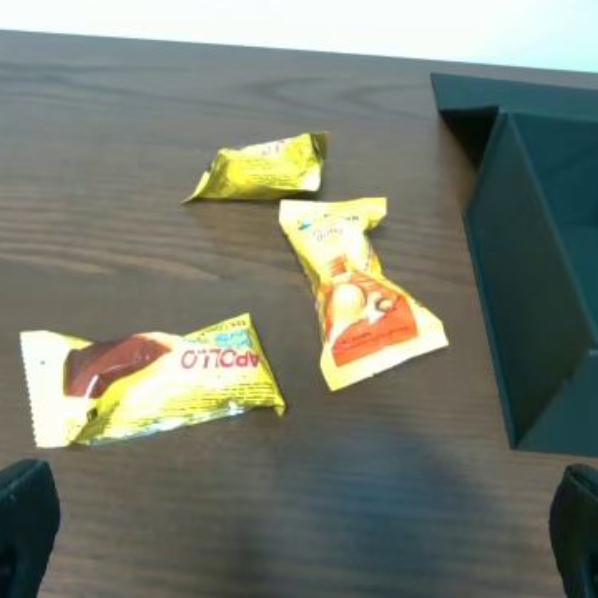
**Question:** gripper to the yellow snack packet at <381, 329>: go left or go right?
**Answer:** right

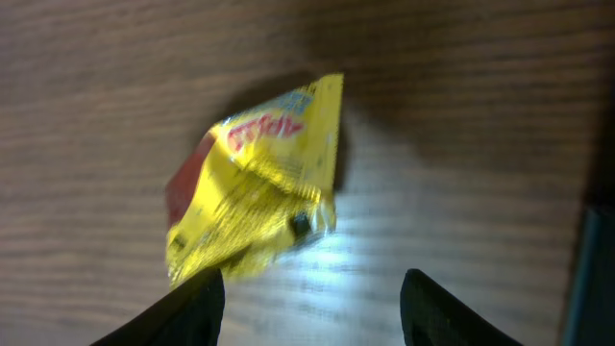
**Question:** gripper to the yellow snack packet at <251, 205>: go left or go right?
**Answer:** left

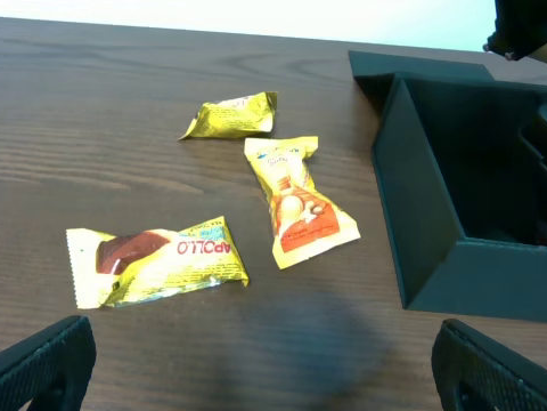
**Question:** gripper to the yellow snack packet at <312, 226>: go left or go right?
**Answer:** right

